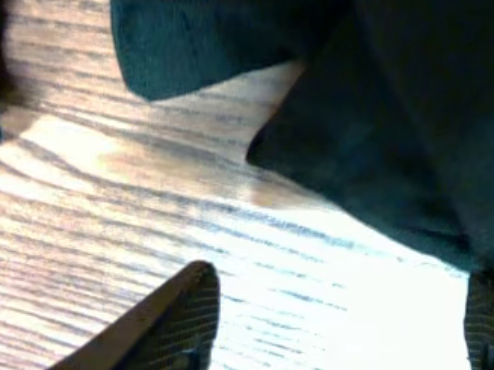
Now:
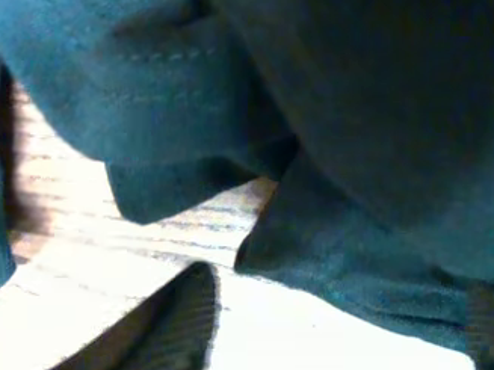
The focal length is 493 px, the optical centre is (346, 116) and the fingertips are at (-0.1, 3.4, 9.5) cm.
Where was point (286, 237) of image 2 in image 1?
[308, 129]
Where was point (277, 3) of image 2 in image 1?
out of view
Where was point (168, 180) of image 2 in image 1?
[182, 49]
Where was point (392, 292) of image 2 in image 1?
[415, 203]
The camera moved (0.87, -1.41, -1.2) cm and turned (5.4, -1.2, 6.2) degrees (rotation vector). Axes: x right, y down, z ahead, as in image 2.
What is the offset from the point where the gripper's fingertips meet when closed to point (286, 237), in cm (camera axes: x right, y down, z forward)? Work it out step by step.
In image 1: (308, 129)
Lens distortion: small
Corrected for the turn = (308, 129) rotated by (-5.4, 1.2, -6.2) degrees = (322, 179)
Disparity in y = 179 - 237 = -58 px
Pixels from centre = 179 - 116 = 63 px
Depth = (focal length · move down - pixels from centre · move ahead) / disparity = (493 · (-1.41) - 63 · (-1.2)) / (-58) = (-695.13 - (-75.6)) / (-58) = -619.53 / (-58) = 10.7 cm
Right of the camera = (x - centre x) · depth / focal length = (286 - 346) · 10.7 / 493 = -1.3 cm
Down from the camera = (y - centre y) · depth / focal length = (237 - 116) · 10.7 / 493 = 2.6 cm
From the fingertips = (right, down, depth) - fingertips = (-1.3, 2.6, 10.7) - (-0.1, 3.4, 9.5) = (-1.2, -0.8, 1.2) cm
Is that point where the fingertips would close? maybe
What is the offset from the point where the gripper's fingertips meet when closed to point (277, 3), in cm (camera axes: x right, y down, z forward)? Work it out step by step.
In image 1: out of view, so can't triangulate
Estimated depth ≈ 7.8 cm
Right of the camera = (x - centre x) · depth / focal length = (277 - 346) · 7.8 / 493 = -1.1 cm
Down from the camera = (y - centre y) · depth / focal length = (3 - 116) · 7.8 / 493 = -1.8 cm
From the fingertips = (right, down, depth) - fingertips = (-1.1, -1.8, 7.8) - (-0.1, 3.4, 9.5) = (-1.0, -5.2, -1.7) cm
Is that point where the fingertips would close? no
